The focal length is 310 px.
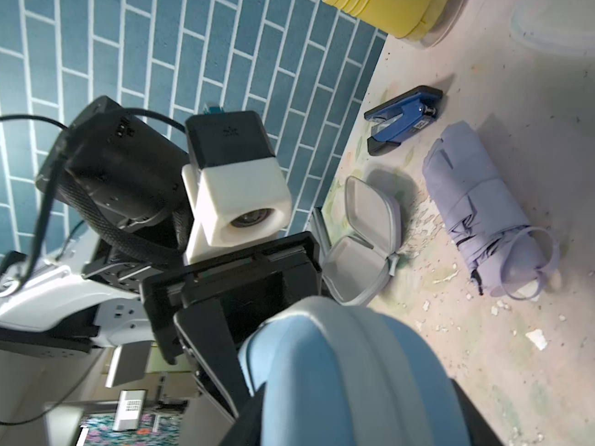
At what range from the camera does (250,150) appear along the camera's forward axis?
127mm

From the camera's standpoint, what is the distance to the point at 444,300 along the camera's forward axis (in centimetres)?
31.0

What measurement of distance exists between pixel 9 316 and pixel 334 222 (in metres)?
0.467

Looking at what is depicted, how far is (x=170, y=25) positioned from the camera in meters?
0.568

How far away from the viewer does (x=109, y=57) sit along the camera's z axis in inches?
23.12

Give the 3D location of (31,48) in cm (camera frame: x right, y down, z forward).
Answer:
(-41.4, -26.1, 57.3)

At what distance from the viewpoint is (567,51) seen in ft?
0.725

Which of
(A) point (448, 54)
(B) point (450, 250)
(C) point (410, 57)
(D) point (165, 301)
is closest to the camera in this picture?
(D) point (165, 301)

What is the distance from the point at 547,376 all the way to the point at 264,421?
24.2 centimetres

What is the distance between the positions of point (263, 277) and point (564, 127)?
0.838 ft

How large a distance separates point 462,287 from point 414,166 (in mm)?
173

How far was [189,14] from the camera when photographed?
56.1 centimetres

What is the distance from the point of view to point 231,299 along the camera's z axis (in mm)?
169

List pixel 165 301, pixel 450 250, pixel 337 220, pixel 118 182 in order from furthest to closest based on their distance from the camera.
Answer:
pixel 337 220, pixel 450 250, pixel 118 182, pixel 165 301

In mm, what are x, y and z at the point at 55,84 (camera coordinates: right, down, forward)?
(-401, -220, 604)

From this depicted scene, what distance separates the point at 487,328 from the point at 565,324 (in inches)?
2.70

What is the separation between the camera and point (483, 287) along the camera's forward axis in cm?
23.9

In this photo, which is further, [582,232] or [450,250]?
[450,250]

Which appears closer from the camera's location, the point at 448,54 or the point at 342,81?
the point at 448,54

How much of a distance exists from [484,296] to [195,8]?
0.605 metres

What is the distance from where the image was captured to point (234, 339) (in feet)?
0.578

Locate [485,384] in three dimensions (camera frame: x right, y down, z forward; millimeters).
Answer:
(165, 132, 248)

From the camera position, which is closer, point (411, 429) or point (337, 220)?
point (411, 429)
